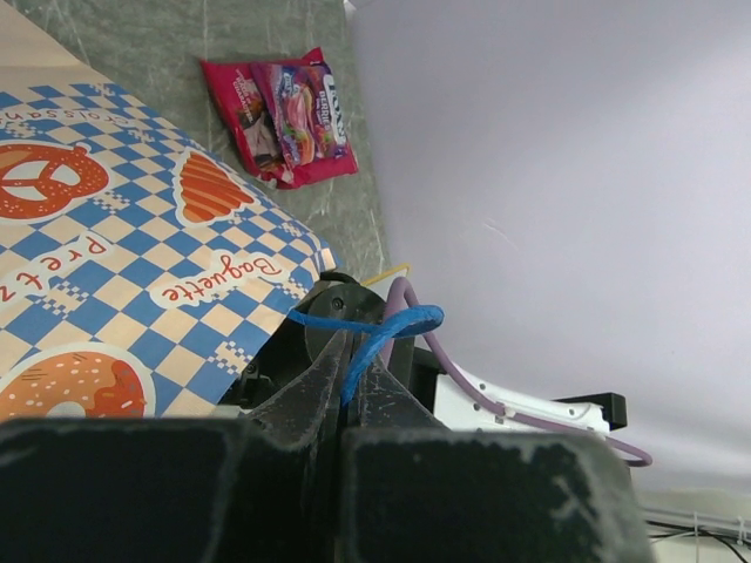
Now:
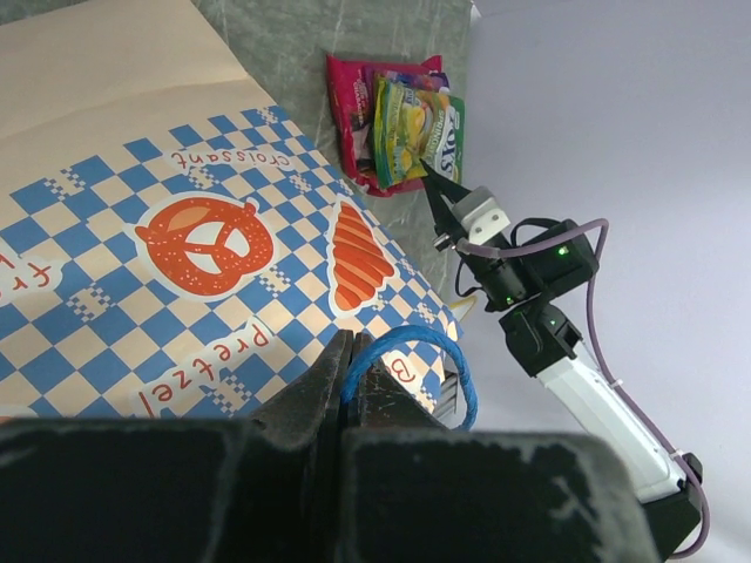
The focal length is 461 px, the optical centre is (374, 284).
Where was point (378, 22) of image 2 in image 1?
[248, 25]
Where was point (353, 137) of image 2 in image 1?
[246, 135]
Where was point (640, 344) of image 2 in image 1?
[576, 276]
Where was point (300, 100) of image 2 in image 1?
[182, 108]
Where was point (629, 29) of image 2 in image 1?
out of view
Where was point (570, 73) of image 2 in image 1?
[449, 41]
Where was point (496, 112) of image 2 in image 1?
[392, 93]
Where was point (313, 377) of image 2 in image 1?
on the gripper
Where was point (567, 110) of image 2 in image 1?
[455, 76]
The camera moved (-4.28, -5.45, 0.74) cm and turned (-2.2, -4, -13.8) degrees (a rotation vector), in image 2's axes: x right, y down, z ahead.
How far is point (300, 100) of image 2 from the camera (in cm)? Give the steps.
Match in image 1: (182, 108)
Lens distortion: small
With the camera's turn undone = (182, 108) rotated by (2.2, 4, 13.8) degrees = (264, 55)
Parallax in y = 55 − 100 = -45 px
Pixels from centre = 55 − 284 = -229 px
Depth = (focal length × move down − pixels from centre × move ahead) ÷ parallax = (461 × (-5.45) − (-229) × 0.74) ÷ (-45) = (-2512.45 − (-169.46)) ÷ (-45) = -2342.99 ÷ (-45) = 52.1 cm
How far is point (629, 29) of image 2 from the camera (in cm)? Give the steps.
Match in image 1: out of view, so can't triangulate
Depth ≈ 72.1 cm
